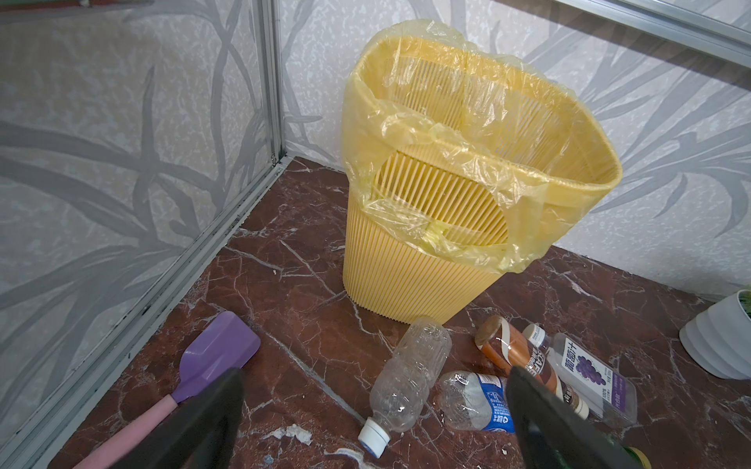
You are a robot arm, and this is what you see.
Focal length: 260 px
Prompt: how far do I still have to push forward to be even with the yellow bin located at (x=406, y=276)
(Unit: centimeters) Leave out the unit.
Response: 20.3

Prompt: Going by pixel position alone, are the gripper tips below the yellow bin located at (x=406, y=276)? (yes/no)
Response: Yes

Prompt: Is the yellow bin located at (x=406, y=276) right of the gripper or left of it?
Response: right

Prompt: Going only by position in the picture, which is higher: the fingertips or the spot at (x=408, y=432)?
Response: The fingertips

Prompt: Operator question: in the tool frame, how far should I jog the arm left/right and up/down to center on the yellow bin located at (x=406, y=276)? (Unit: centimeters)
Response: right: 4.2 and down: 9.9

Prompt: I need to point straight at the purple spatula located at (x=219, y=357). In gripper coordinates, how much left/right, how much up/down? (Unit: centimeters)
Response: left: 18.9 and down: 18.7

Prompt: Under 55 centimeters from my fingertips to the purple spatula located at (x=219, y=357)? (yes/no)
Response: Yes

